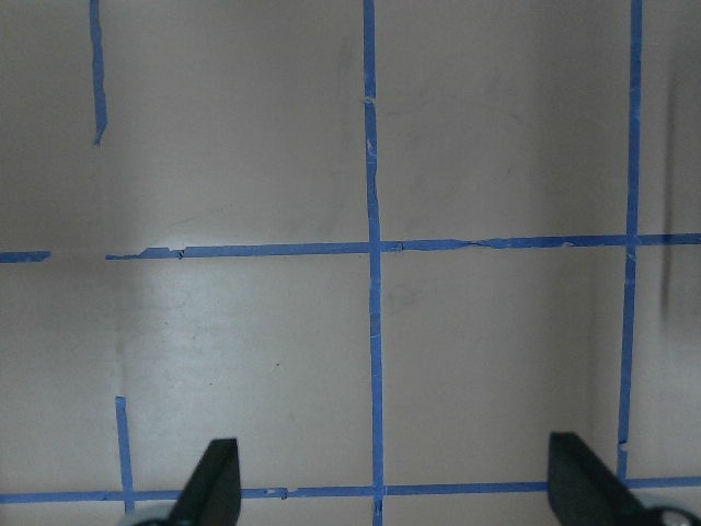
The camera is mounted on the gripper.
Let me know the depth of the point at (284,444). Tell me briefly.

Depth: 490 millimeters.

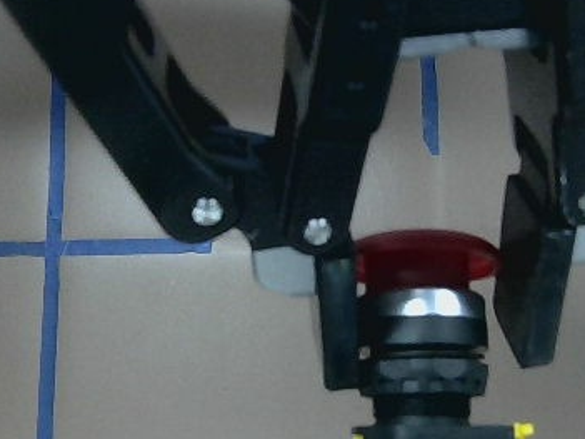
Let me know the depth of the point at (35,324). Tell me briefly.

Depth: 489 millimeters.

